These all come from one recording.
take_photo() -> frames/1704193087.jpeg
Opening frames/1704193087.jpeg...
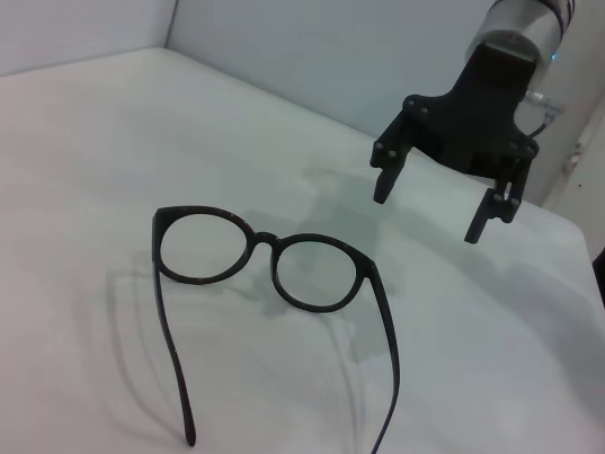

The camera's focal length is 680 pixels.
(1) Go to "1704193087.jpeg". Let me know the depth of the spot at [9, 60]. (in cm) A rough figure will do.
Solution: 64cm
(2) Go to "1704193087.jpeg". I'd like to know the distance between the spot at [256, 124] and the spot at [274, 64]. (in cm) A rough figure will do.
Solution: 15cm
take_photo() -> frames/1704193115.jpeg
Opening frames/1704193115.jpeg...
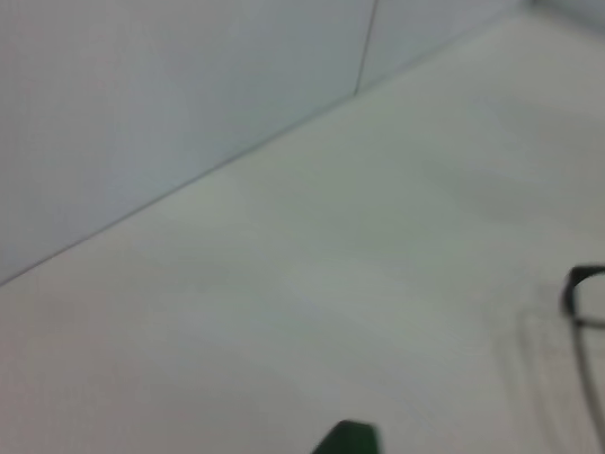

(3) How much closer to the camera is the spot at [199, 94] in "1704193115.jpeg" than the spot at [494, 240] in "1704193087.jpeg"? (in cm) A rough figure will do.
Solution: 23cm
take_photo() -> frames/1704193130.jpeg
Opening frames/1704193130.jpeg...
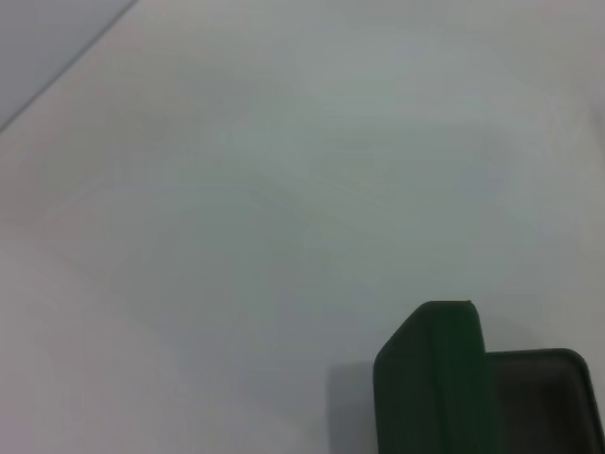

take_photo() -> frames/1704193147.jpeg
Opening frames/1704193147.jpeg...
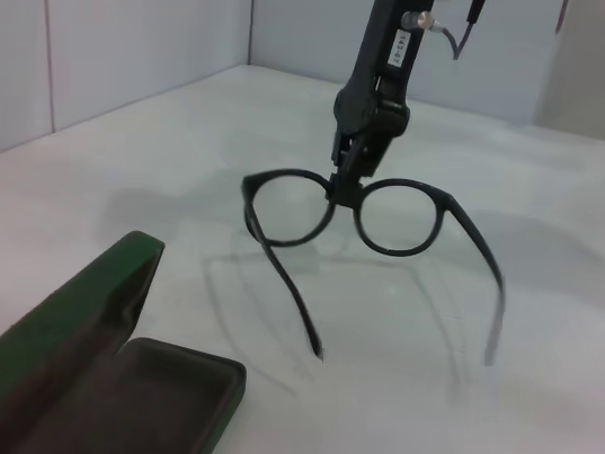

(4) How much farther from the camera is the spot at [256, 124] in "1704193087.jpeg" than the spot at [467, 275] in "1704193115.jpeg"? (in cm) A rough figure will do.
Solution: 28cm
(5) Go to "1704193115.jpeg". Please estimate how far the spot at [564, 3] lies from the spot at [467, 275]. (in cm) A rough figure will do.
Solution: 52cm
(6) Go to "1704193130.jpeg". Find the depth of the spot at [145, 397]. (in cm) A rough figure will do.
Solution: 28cm
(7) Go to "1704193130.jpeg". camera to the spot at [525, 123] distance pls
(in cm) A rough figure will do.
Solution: 33cm
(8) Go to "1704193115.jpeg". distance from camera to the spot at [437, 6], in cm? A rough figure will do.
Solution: 69cm
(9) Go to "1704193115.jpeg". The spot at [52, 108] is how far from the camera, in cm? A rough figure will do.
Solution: 38cm
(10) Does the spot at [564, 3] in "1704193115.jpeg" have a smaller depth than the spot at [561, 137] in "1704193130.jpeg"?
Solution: No
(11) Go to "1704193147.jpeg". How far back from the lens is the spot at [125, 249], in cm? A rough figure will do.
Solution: 31cm
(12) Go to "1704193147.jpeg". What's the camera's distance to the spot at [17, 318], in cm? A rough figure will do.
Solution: 39cm
